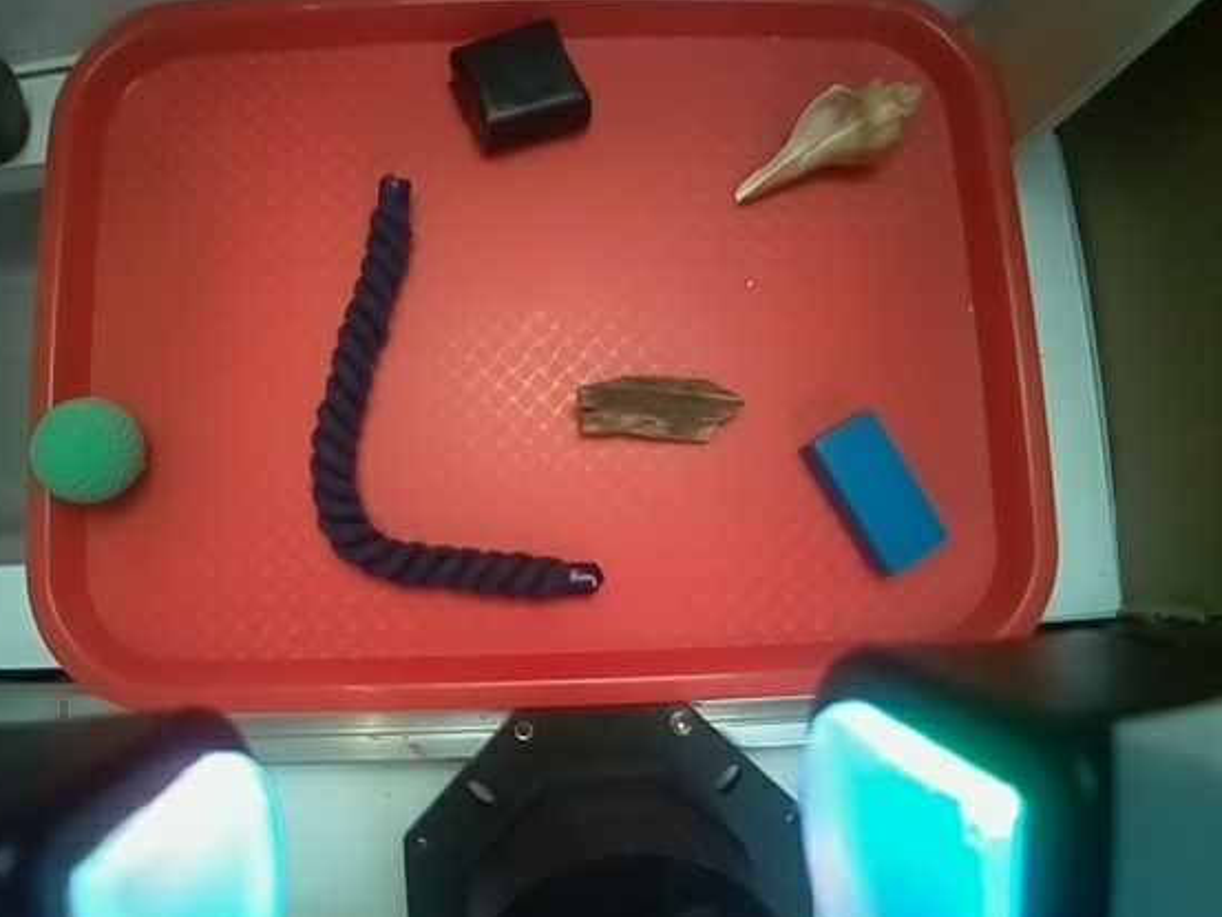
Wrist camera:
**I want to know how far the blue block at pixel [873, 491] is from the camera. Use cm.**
27.1

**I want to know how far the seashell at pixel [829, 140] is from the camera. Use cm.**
28.1

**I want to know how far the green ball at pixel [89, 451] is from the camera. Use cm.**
25.2

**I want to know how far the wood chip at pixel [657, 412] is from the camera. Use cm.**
27.0

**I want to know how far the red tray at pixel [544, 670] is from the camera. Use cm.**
26.7

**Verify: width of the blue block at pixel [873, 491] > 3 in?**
No

